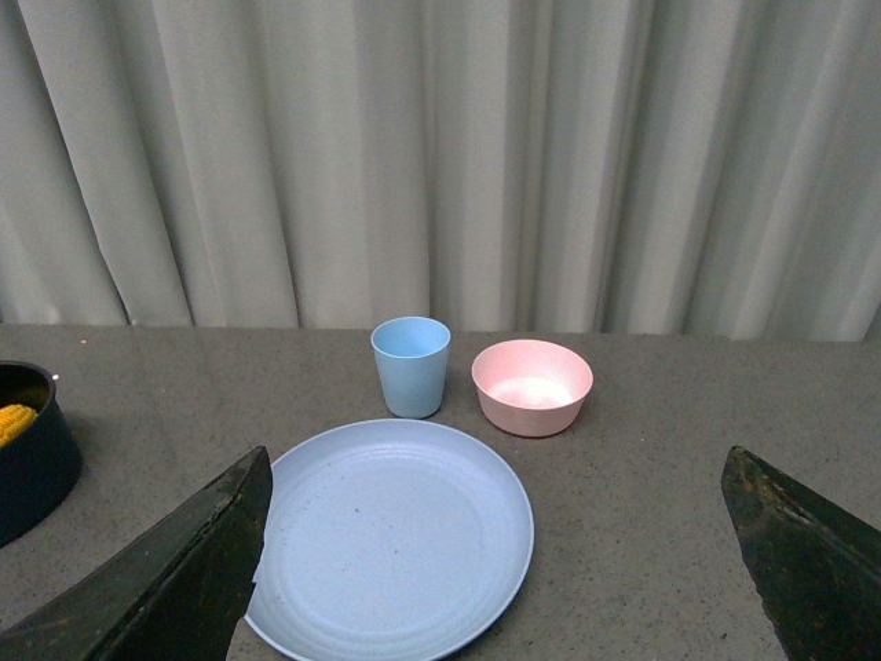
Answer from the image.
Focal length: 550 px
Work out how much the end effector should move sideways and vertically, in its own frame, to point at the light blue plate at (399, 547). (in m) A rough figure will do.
Go 0.04 m to the left and 0.27 m down.
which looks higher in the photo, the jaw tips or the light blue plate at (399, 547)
The jaw tips are higher in the photo.
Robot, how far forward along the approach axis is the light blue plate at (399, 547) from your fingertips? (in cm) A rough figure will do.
20 cm from the fingertips.
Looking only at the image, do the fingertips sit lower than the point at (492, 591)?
No.
